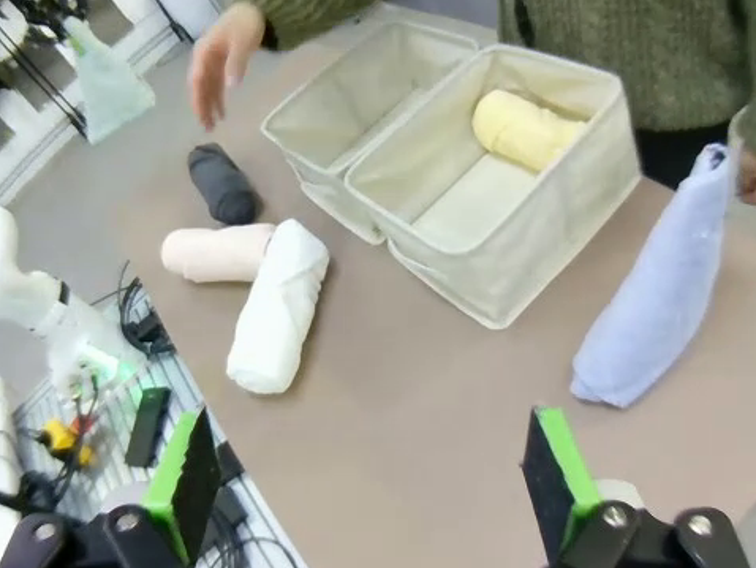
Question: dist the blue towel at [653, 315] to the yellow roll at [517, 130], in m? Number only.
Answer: 0.309

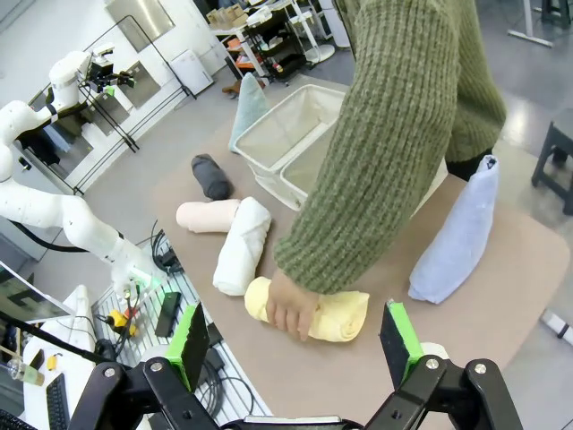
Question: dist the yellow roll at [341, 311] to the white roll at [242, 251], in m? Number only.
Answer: 0.267

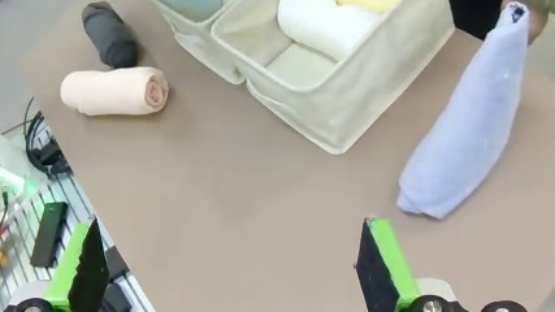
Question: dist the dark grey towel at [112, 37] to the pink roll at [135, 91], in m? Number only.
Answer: 0.178

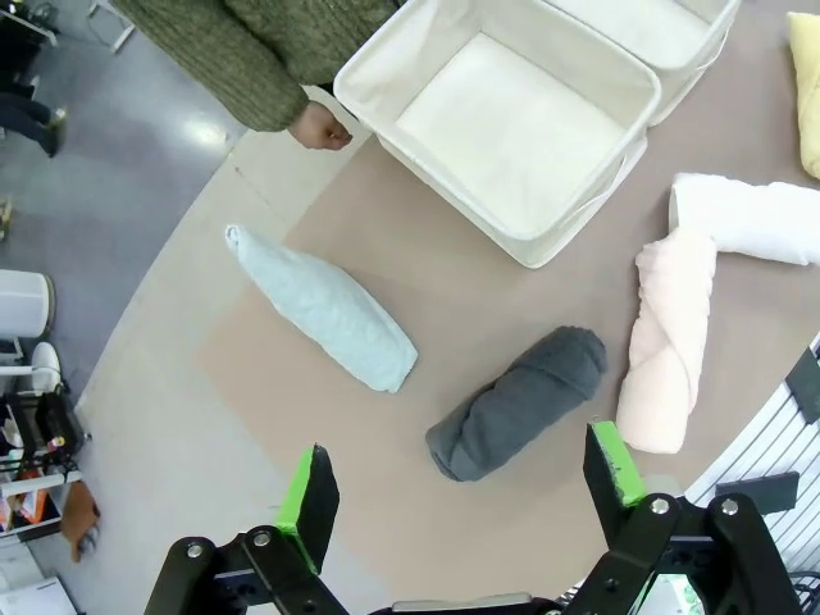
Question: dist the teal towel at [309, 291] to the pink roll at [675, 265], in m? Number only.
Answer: 0.364

